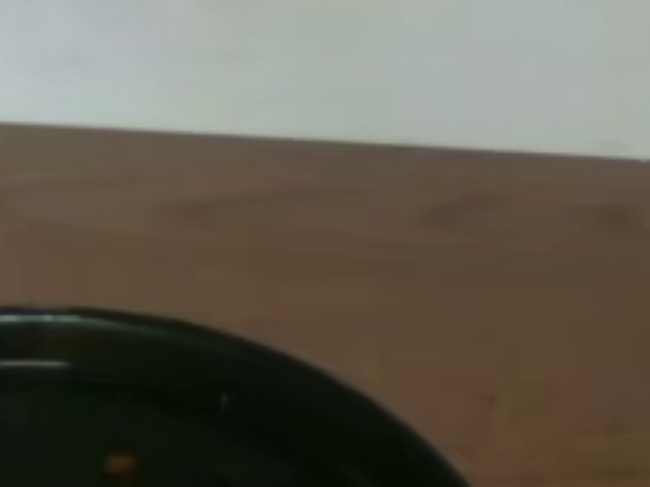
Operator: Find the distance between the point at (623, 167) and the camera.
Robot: 59.8 cm
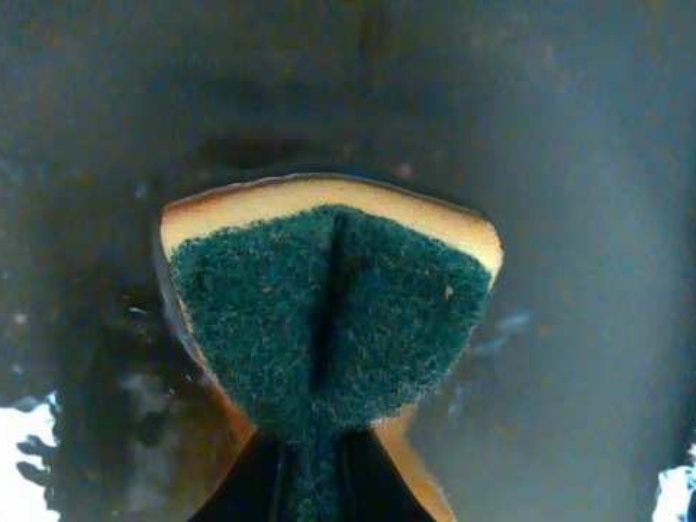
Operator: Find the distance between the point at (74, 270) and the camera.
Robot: 8.1 cm
